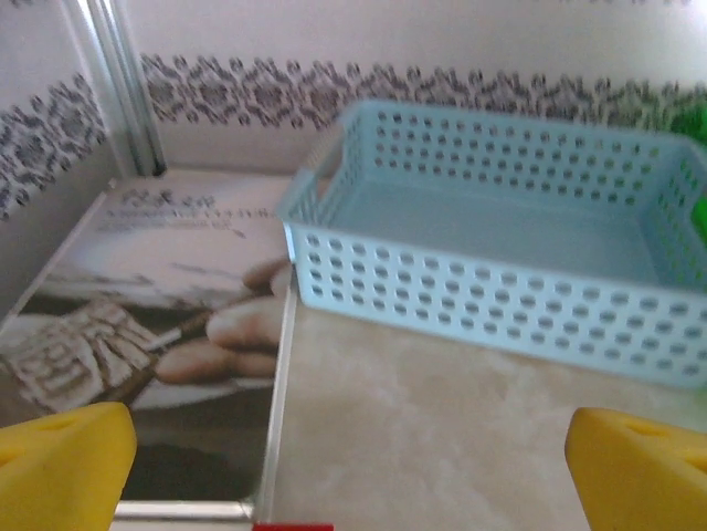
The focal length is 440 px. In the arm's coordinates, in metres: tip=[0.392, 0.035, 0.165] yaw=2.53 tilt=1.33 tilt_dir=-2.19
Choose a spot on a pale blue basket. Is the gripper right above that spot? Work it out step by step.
Pale blue basket: at (538, 238)
Where the gripper would land: below the picture
Gap right in the picture: about 0.171 m
Gap up in the picture: about 0.261 m
Picture right, in the arm's axes = (cos(yaw), sin(yaw)) = (cos(2.53), sin(2.53)) = (-0.819, 0.574)
Picture up, in the arm's axes = (-sin(yaw), cos(yaw)) = (-0.574, -0.819)
Move = gap right * picture right + gap up * picture up = 0.171 * (-0.819, 0.574) + 0.261 * (-0.574, -0.819) = (-0.290, -0.116) m
New position = tip + move = (0.392, 0.035) + (-0.290, -0.116) = (0.102, -0.081) m
Length of the move = sqrt((-0.290)^2 + (-0.116)^2) = 0.312 m
Lined up (within 0.02 m)? 0.312 >= 0.02, so no
